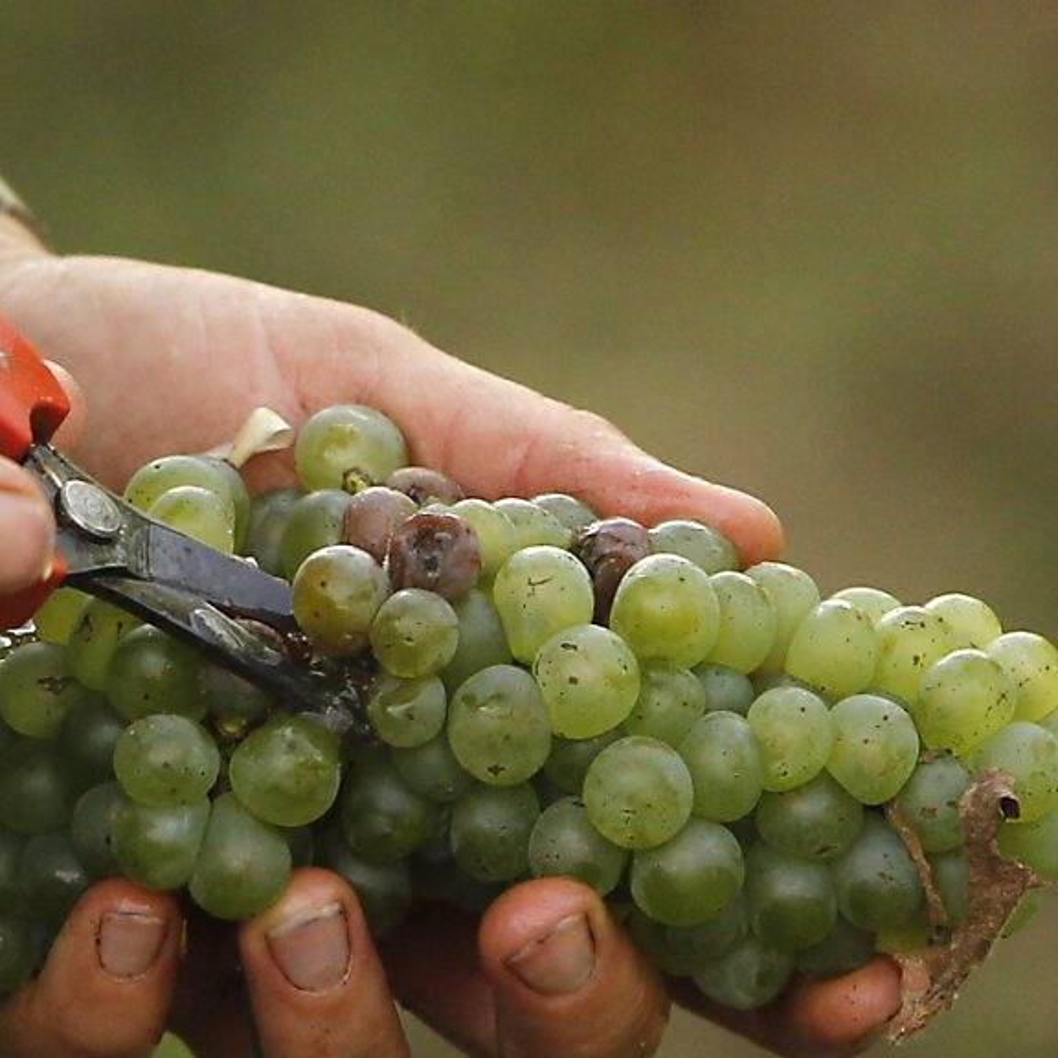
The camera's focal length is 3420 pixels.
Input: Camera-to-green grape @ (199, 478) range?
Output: 0.436 metres.
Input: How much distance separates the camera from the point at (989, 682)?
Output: 0.412 metres.
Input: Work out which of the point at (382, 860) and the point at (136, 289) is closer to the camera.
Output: The point at (382, 860).
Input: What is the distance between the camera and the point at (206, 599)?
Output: 0.414 metres.
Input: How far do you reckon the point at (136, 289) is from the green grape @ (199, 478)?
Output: 0.085 metres.
